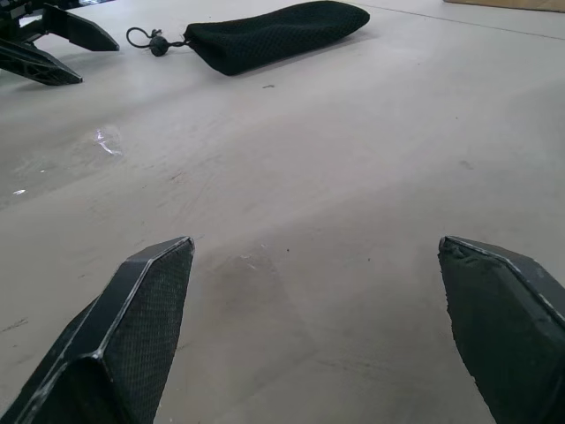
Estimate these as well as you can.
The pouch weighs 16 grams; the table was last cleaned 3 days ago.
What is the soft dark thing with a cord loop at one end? It is a black fabric drawstring pouch.
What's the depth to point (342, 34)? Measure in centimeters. It's about 29.3 centimetres away.
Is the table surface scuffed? Yes, the surface has scuffs and marks on it.
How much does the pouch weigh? 16 grams.
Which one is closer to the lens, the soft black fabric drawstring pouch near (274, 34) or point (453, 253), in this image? Going with point (453, 253).
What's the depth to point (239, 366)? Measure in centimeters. Estimated at 9.8 centimetres.
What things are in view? A black drawstring pouch, the gripper's two dark fingers, another dark gripper-like device, and the edge of a brown object are on or above a pale grey table.
